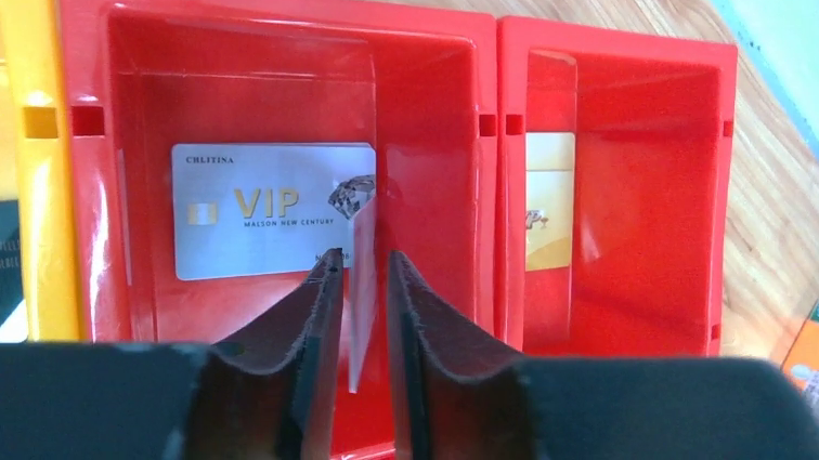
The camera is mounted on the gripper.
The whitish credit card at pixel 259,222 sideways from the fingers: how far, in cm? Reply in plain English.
Taken left-right from the claw, the whitish credit card at pixel 259,222 is located 4 cm to the left.
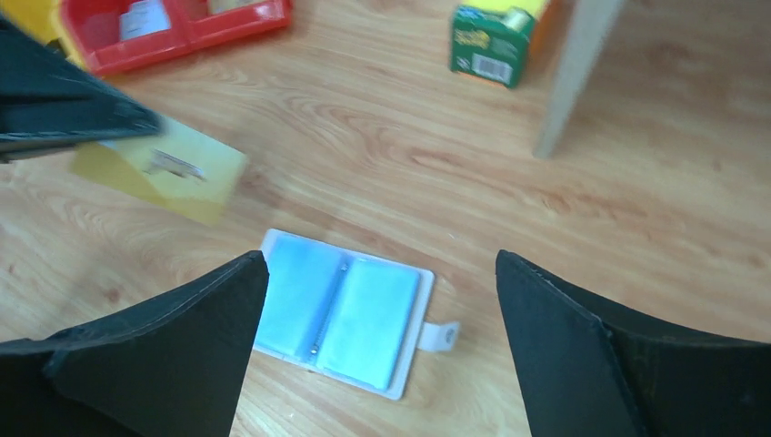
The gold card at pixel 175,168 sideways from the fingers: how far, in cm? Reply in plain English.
Taken left-right from the claw, the gold card at pixel 175,168 is located 12 cm to the left.
